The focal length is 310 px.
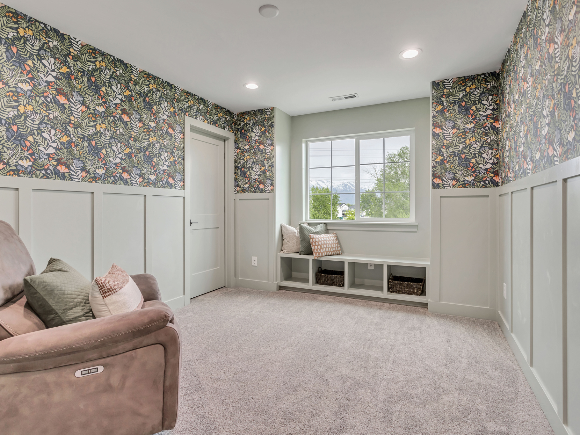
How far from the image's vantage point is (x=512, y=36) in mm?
2409

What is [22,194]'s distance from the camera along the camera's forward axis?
83.0 inches

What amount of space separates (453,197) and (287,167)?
2194mm

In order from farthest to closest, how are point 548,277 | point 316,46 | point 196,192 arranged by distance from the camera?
point 196,192, point 316,46, point 548,277

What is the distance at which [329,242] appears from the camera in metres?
4.05

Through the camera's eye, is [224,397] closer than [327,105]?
Yes

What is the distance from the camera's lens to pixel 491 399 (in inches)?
69.2

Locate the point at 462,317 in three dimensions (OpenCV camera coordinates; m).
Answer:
(1.72, 0.99, 3.12)

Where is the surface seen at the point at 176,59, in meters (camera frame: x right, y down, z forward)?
(-1.01, -1.41, 2.81)

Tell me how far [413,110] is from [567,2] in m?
2.46

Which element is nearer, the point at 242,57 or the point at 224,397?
the point at 224,397

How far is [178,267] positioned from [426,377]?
103 inches

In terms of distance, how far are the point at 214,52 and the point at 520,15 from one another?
2.29 meters

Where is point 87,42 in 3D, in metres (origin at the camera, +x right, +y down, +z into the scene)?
(-1.62, -1.40, 2.53)

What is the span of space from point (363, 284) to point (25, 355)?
3.53m

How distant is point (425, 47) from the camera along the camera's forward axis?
259cm

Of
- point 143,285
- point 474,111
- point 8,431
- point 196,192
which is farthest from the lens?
point 196,192

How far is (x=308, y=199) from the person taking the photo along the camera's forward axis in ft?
14.9

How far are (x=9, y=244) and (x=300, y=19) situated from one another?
2.21 m

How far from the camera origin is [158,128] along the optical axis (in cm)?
324

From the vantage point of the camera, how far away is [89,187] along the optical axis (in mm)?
2542

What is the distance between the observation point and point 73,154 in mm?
2445

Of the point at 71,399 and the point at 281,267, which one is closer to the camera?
the point at 71,399
